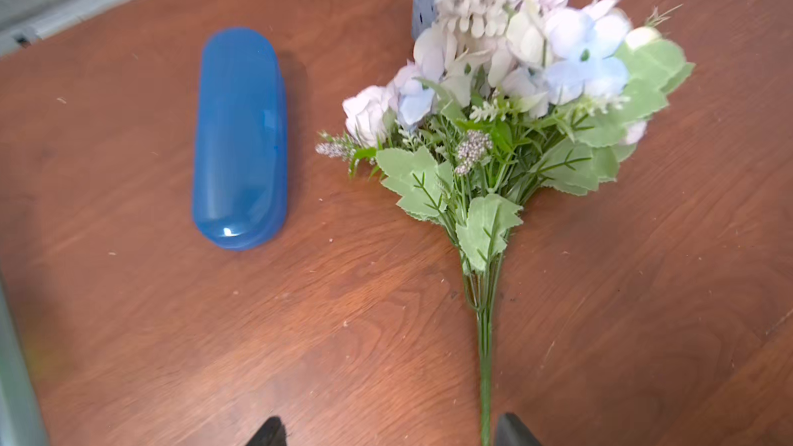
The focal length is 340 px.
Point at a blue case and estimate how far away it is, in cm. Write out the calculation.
Location: (241, 117)
Opposite edges: (237, 250), (247, 29)
Span in pixels = √((247 - 237)² + (250 - 29)²) = 221 px
Physical span ≈ 15.8 cm
Distance = focal length × physical span / span in pixels = 340 × 15.8 / 221 = 24.3 cm
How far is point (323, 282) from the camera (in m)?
0.240
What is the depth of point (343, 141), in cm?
23.3
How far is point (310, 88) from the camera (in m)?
0.285
